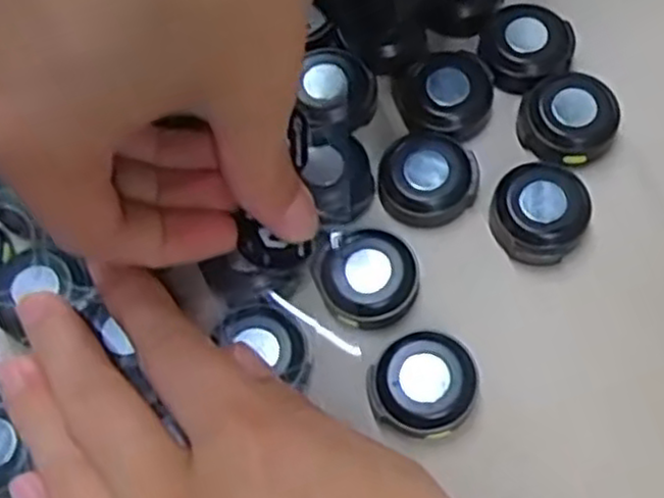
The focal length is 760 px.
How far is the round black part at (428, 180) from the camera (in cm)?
23.8
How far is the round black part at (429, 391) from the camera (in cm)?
21.6
